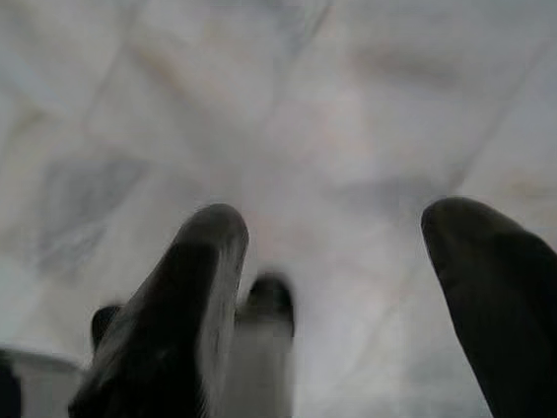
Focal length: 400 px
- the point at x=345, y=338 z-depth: 0.614 m
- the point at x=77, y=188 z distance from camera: 0.661 m
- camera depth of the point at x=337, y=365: 0.614 m
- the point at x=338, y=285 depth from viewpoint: 0.616 m
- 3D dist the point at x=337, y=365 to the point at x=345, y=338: 0.043 m
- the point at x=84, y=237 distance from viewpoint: 0.655 m
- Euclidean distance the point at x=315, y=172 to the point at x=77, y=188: 0.398 m
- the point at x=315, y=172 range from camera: 0.621 m
